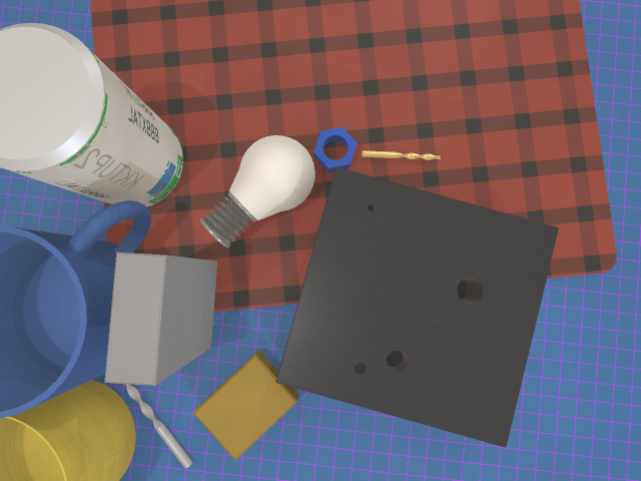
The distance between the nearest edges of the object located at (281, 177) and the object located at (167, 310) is 1.3 centimeters.
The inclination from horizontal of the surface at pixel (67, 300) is 0°.
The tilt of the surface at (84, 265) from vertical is 0°.
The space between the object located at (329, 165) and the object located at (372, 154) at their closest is 0.5 centimeters.
